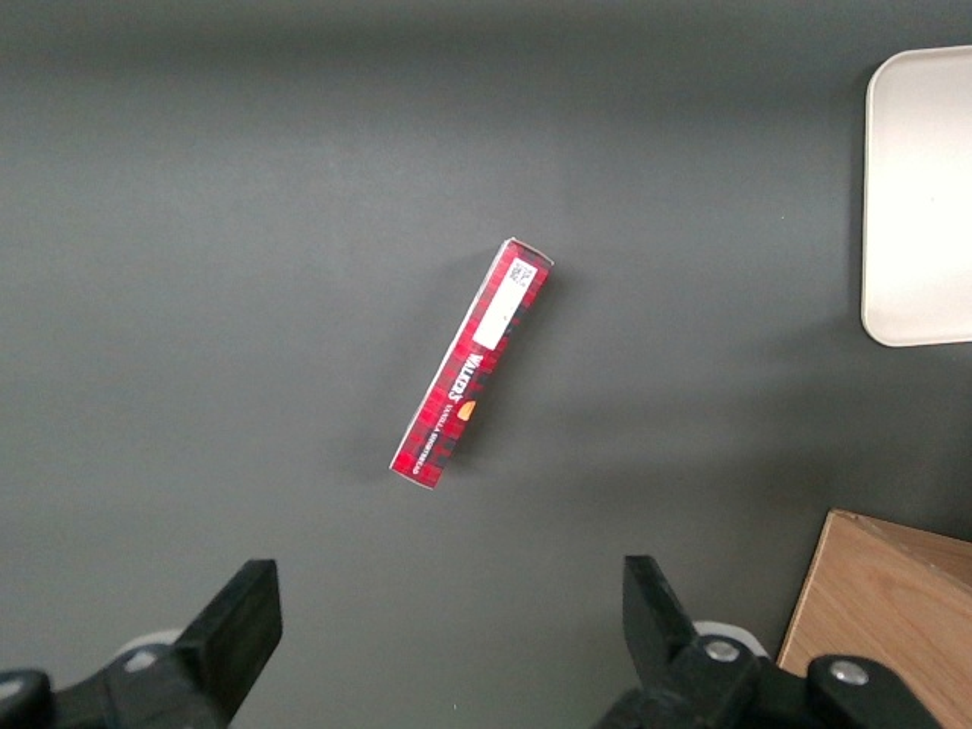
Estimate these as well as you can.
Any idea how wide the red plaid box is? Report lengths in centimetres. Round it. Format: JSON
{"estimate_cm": 4}

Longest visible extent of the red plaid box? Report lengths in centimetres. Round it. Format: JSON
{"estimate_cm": 22}

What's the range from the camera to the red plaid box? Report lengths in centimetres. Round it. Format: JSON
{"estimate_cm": 46}

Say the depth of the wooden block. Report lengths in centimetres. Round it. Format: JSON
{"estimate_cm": 49}

